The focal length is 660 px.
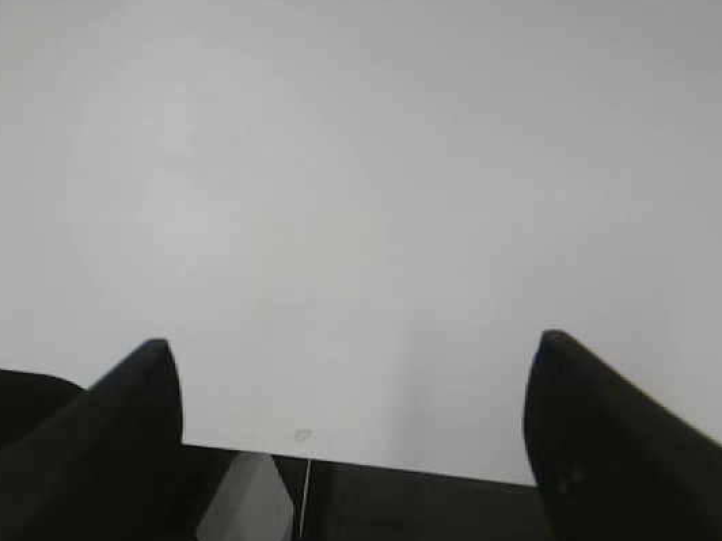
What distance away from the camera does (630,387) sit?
0.10 metres

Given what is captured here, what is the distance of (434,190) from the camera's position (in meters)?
0.31

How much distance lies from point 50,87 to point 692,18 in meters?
0.30

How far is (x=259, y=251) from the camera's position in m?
0.31

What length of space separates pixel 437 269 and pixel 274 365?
0.09m

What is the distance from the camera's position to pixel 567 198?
0.31 meters

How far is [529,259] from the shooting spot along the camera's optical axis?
1.027ft

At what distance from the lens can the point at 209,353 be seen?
31.5 centimetres

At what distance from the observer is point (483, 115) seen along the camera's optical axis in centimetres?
31.1

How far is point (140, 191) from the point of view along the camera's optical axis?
12.33 inches

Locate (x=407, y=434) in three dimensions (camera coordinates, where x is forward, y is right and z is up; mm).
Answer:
(316, 22, -77)

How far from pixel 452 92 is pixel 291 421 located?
17.2 centimetres

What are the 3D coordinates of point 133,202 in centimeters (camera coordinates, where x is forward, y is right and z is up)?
(31.4, -10.7, 3.2)

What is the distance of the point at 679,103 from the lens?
1.017ft

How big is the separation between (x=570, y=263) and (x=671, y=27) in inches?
4.68

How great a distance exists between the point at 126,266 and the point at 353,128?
125 mm

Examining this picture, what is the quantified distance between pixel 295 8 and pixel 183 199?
0.10 metres

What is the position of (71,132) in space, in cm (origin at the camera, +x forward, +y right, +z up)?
(31.2, -13.6, 6.5)
